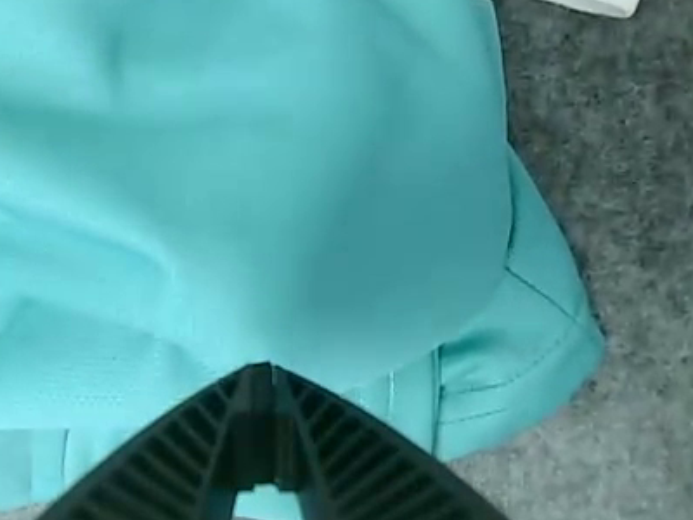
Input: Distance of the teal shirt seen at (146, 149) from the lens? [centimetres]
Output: 13.8 cm
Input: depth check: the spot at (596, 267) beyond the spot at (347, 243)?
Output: Yes
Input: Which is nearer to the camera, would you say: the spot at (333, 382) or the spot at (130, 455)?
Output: The spot at (130, 455)
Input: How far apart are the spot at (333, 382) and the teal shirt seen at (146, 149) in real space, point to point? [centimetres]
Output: 5.9 cm
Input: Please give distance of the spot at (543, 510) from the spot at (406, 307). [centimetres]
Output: 7.8 cm
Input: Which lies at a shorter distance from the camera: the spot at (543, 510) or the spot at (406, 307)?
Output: The spot at (406, 307)
